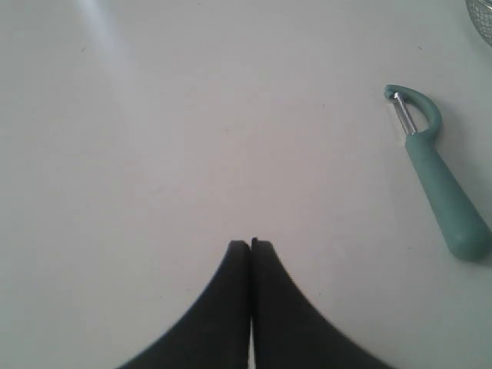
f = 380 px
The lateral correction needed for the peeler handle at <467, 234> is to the right.
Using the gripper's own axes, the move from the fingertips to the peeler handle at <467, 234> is 124 mm to the right, 39 mm down and 88 mm forward.
